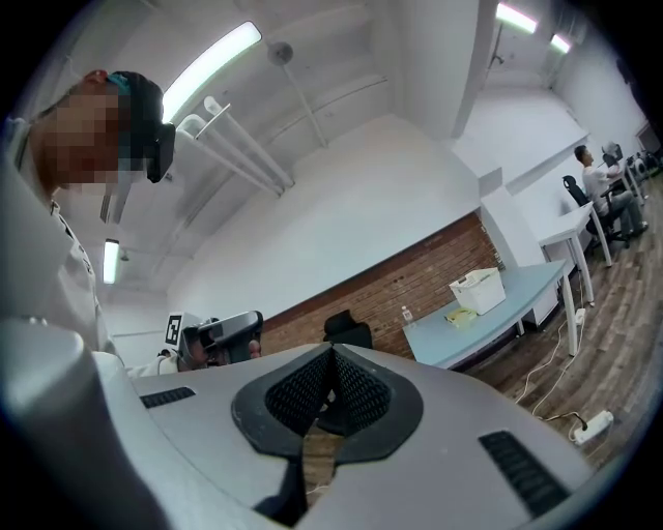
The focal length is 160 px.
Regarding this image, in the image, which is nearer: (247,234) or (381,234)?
(381,234)

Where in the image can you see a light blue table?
(507, 310)

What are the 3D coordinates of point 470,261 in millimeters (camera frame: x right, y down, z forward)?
(1386, -46, 1268)

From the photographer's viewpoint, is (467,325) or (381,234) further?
(381,234)

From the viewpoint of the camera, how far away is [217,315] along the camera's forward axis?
1928 millimetres

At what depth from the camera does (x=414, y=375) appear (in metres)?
0.06

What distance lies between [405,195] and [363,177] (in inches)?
19.46

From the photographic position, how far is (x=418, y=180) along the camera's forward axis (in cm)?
138.0

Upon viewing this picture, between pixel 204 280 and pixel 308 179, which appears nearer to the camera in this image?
pixel 308 179

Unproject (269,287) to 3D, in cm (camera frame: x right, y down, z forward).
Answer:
(-70.8, 24.3, 170.7)

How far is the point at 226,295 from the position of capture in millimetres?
1901

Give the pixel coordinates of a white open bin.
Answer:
[476, 290]

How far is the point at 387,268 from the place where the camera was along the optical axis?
1513 millimetres

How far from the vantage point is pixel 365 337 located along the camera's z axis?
1.24m

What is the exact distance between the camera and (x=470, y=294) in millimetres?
779

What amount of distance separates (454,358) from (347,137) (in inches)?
95.62

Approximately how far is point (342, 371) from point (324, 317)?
5.348 feet

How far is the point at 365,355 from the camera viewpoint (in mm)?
86

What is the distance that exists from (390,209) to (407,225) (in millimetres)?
230
